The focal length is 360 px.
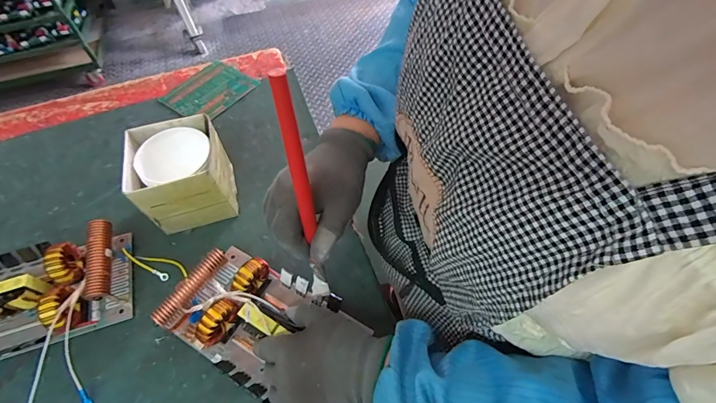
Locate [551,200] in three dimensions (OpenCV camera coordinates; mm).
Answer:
(87, -1, 161)

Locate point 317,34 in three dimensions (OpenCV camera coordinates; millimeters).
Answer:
(-243, -1015, 2160)

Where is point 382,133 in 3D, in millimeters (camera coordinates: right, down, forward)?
(24, -68, 353)

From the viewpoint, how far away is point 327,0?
7.868 feet

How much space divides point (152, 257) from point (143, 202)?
0.098m

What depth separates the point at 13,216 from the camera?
0.565m

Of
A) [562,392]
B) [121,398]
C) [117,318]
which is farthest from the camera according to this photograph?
[117,318]

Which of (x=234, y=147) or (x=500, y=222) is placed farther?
(x=234, y=147)

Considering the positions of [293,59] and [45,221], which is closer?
[45,221]

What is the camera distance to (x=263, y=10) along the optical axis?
2413 millimetres

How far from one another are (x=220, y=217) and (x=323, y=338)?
0.274 m

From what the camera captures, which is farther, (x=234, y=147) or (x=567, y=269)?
(x=234, y=147)

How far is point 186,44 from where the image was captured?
2265 mm

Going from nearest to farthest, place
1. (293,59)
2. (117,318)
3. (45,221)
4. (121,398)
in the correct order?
(121,398) → (117,318) → (45,221) → (293,59)

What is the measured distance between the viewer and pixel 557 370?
25.2 cm

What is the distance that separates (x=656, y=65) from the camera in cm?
12.9

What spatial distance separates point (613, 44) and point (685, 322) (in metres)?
0.112

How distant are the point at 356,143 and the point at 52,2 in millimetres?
2614

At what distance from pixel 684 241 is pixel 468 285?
0.379 feet

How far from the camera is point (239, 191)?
55.4 centimetres

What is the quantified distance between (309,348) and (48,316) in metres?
0.329

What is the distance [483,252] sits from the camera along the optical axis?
0.199 meters

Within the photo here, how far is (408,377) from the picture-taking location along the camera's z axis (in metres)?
0.291
